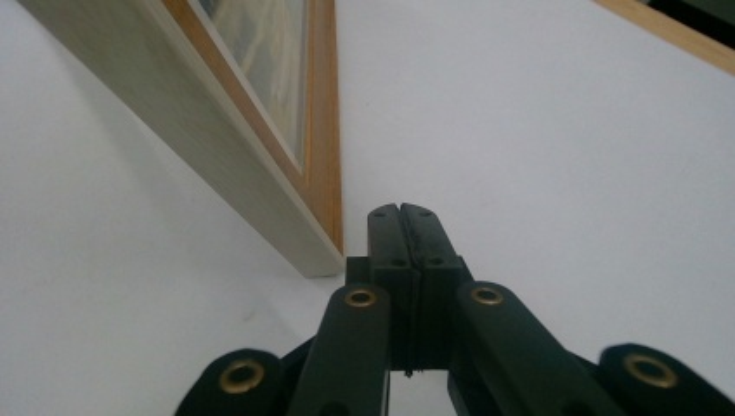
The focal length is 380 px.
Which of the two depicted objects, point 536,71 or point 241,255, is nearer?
point 241,255

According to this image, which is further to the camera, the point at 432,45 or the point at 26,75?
the point at 432,45

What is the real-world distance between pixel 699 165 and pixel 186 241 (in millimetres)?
297

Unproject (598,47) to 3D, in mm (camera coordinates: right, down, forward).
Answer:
(180, -125, 288)

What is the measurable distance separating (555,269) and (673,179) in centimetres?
11.2

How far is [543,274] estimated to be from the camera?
0.178 meters

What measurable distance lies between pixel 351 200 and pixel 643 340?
147mm

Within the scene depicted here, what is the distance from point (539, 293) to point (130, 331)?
0.568 feet

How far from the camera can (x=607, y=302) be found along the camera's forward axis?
174 mm

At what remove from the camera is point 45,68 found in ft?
0.689

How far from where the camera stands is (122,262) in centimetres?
15.7

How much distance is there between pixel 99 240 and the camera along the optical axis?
16.1 cm

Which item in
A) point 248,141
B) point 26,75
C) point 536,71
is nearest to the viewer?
point 248,141

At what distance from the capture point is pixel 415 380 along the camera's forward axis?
146 millimetres

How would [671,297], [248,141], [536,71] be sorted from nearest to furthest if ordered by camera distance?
1. [248,141]
2. [671,297]
3. [536,71]

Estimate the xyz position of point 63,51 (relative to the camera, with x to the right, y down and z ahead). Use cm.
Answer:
(-17.7, -9.3, 21.9)

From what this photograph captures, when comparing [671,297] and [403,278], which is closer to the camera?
[403,278]

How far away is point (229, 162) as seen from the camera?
75 mm

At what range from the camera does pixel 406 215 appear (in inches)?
3.91

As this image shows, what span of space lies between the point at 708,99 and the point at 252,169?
1.117 ft

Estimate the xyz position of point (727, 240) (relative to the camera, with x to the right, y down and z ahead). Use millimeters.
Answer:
(196, 17, 203)

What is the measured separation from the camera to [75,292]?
14.9 cm

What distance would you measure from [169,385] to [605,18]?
39.7 centimetres
